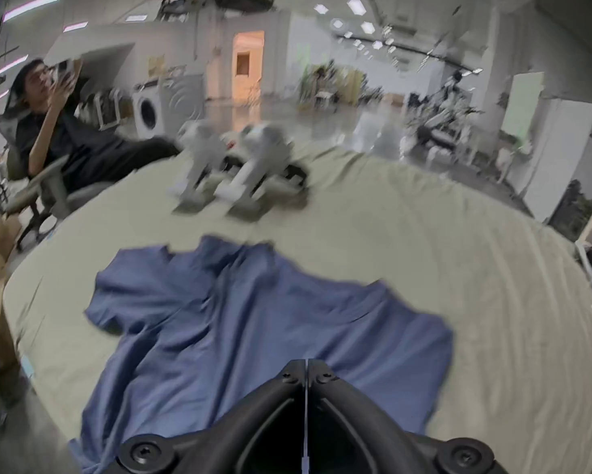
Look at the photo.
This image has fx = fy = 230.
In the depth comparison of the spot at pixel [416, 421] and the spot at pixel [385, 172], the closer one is the spot at pixel [416, 421].
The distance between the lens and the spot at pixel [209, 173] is 510 mm.
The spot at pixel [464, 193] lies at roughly 704 mm from the camera.
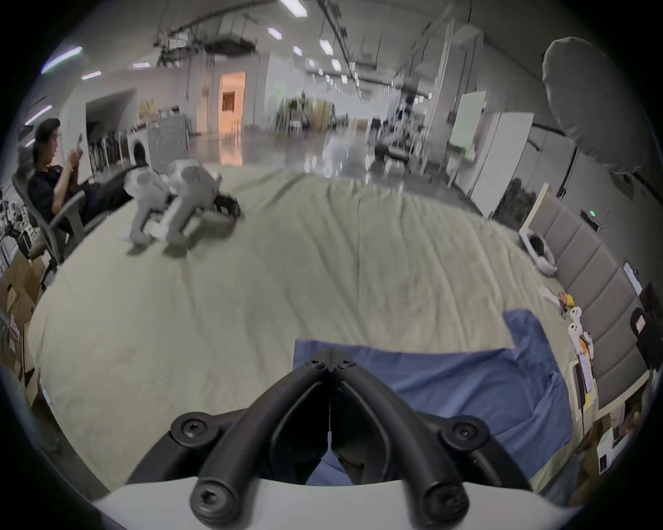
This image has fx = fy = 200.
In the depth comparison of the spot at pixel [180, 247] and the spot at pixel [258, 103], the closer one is the spot at pixel [180, 247].
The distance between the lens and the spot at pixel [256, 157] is 2727 mm.
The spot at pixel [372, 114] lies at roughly 4715 mm from the camera.
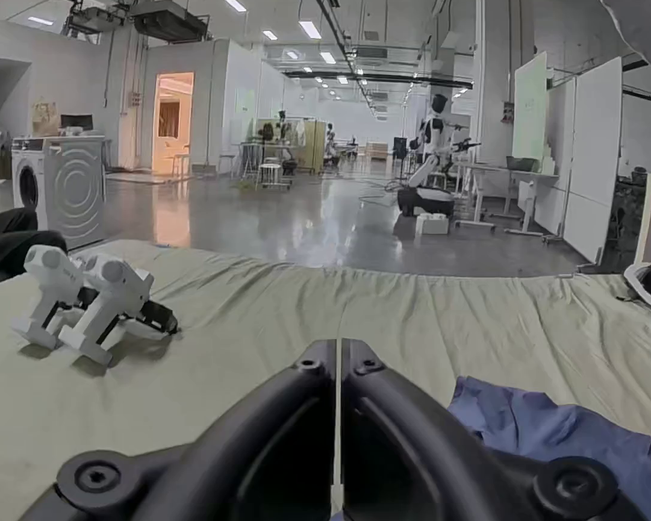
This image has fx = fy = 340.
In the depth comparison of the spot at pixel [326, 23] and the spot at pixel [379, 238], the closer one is the spot at pixel [379, 238].
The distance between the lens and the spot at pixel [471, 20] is 5148 mm.
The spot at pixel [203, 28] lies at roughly 5664 mm from the camera.
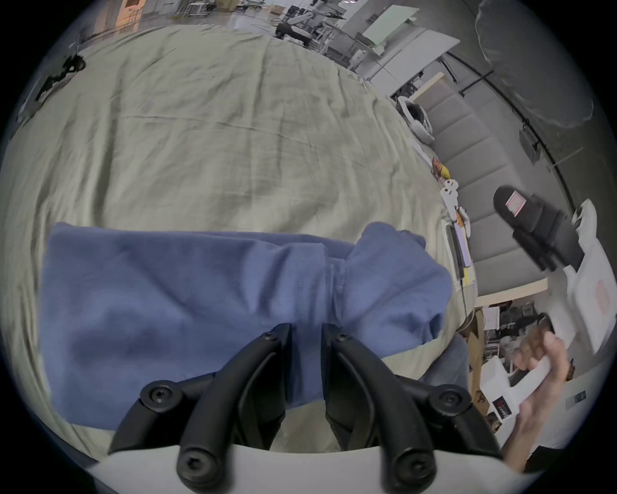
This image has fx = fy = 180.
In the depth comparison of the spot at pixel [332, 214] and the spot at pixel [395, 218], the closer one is the spot at pixel [332, 214].
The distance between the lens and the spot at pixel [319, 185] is 187 mm.
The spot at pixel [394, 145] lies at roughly 372 mm from the camera.
